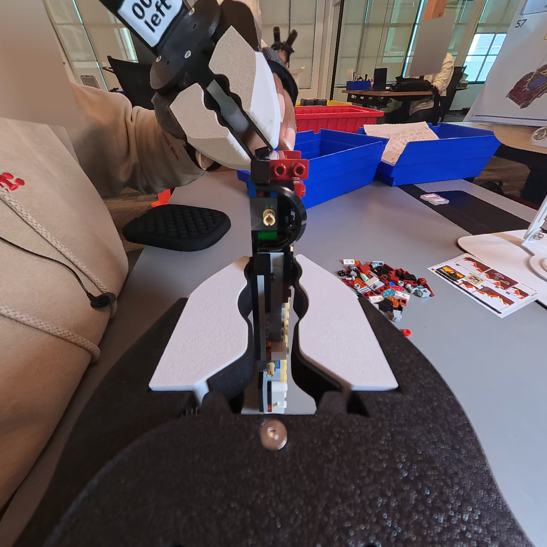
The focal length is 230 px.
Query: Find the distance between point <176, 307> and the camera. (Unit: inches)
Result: 3.5 in
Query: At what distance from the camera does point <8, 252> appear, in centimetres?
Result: 17.3 cm
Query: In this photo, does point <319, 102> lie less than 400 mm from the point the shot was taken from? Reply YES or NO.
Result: NO
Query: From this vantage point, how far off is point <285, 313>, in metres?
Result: 0.128 m
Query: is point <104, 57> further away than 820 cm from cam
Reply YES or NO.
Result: NO
